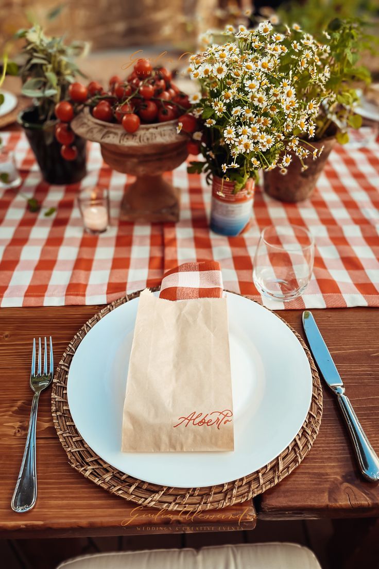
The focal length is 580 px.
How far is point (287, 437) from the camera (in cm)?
66.1
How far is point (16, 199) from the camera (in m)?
1.13
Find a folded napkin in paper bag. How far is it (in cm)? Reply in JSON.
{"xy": [178, 374], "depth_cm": 68.1}
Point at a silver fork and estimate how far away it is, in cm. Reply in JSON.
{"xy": [29, 457], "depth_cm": 66.9}
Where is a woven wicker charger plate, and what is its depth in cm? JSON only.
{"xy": [168, 492], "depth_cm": 63.2}
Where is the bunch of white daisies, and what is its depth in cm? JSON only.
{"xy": [259, 100], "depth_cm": 80.7}
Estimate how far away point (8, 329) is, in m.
0.84
